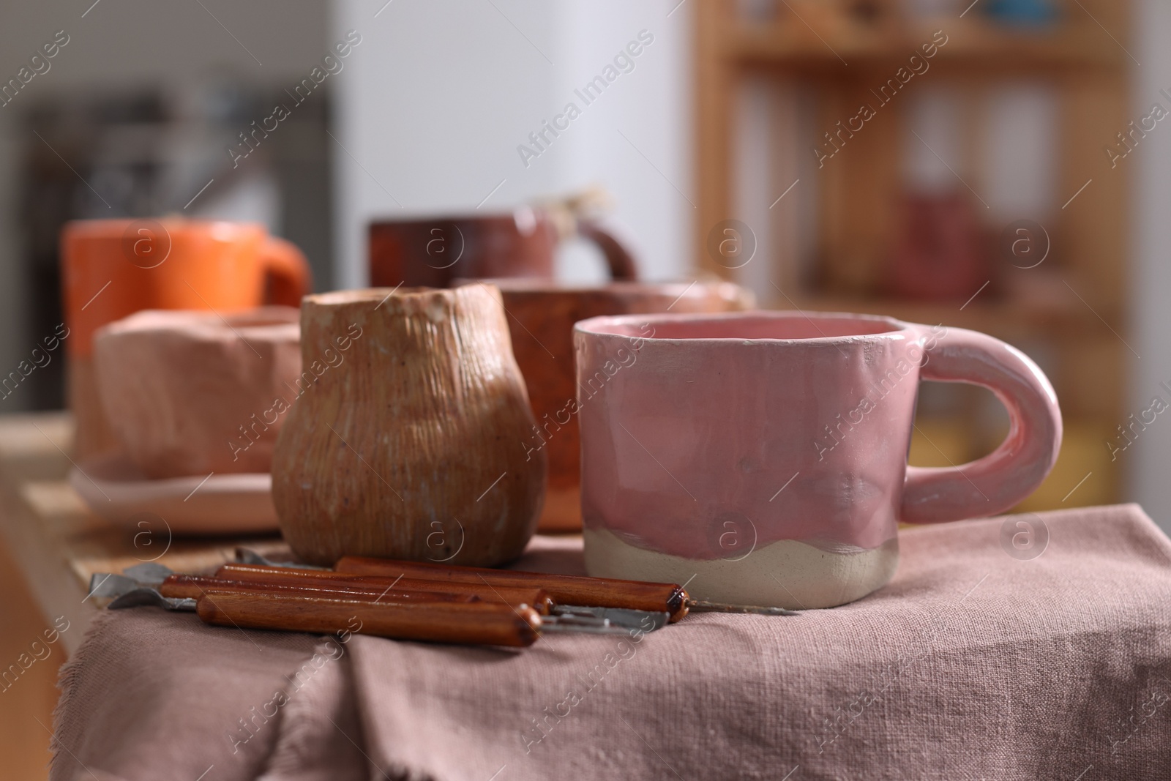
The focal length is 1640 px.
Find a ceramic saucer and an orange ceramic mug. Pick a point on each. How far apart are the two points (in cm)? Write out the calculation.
Ceramic saucer: pixel (175, 498), depth ≈ 56.8 cm
Orange ceramic mug: pixel (162, 283), depth ≈ 68.6 cm
Gap in the image plane ≈ 8.9 cm
Depth gap = 68.6 - 56.8 = 11.8 cm
Distance = √(gap in the image plane² + depth gap²) = √(8.9² + 11.8²) = 14.8 cm
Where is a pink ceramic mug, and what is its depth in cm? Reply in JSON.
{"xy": [784, 449], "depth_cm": 46.7}
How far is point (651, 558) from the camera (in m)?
0.484
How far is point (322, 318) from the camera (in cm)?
50.7
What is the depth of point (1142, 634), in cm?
46.7
